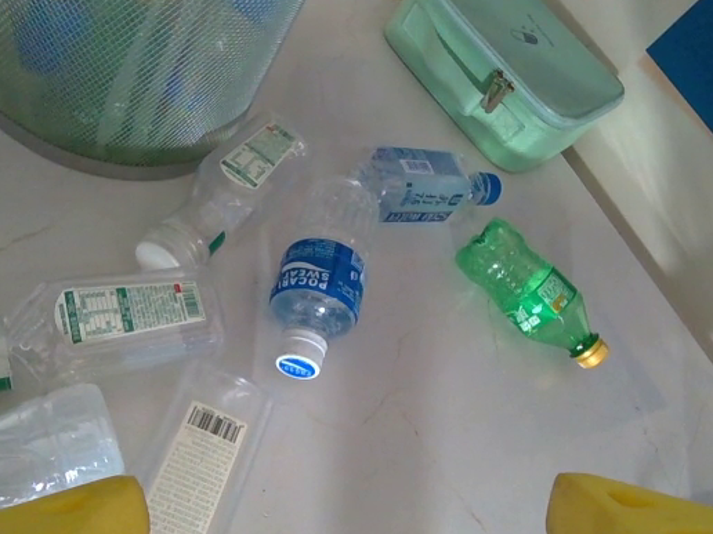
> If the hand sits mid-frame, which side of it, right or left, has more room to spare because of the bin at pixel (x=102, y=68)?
Right.
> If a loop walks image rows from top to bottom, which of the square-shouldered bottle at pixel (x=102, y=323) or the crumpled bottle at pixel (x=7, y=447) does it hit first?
The square-shouldered bottle.
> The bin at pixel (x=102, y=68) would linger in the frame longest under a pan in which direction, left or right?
Left.
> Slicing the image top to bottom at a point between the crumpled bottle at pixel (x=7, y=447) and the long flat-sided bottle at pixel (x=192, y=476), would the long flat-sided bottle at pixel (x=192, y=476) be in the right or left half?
Right.
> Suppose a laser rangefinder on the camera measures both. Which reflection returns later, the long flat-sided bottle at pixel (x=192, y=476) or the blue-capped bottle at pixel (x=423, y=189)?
The blue-capped bottle.
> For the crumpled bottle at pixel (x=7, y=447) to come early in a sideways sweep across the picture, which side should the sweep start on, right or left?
Left.
